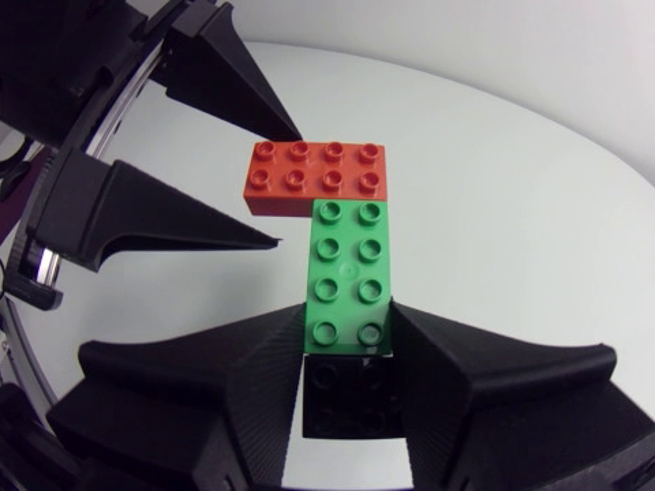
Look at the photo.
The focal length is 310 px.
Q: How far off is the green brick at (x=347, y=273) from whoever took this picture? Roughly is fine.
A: Maybe 12 centimetres.
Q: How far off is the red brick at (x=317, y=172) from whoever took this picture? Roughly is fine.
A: Maybe 14 centimetres.
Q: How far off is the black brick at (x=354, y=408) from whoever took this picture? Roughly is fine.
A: Maybe 10 centimetres.
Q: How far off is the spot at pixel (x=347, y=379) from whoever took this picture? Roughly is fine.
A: Maybe 10 centimetres.
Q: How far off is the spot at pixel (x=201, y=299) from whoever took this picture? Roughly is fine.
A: Maybe 30 centimetres.
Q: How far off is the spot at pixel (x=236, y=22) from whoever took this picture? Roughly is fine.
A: Maybe 75 centimetres.
